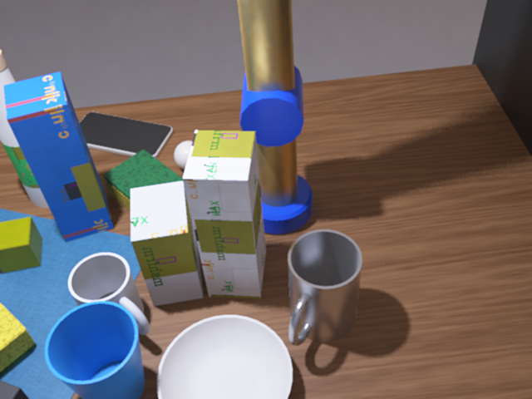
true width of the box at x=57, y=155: 0.068 m
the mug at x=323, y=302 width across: 0.073 m
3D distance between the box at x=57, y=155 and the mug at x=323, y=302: 0.347 m
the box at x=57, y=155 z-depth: 0.687 m
